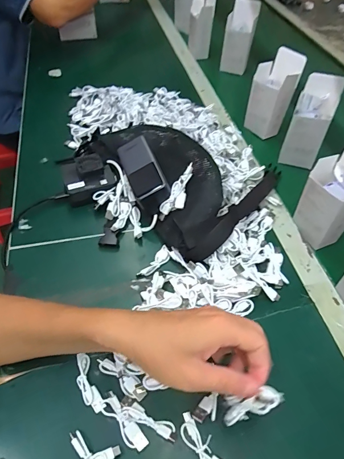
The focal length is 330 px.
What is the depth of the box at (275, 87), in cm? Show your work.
Endpoints: (288, 48), (253, 134)
Actual size ≈ 18.4 cm
Apparent size = sqrt((288 - 253)^2 + (134 - 48)^2) = 93 px
Depth = focal length * actual size / apparent size = 330 * 18.4 / 93 = 65.3 cm
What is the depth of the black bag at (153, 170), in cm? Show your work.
Endpoints: (95, 130), (225, 242)
Actual size ≈ 29.5 cm
Apparent size = sqrt((225 - 95)^2 + (242 - 130)^2) = 172 px
Depth = focal length * actual size / apparent size = 330 * 29.5 / 172 = 56.6 cm
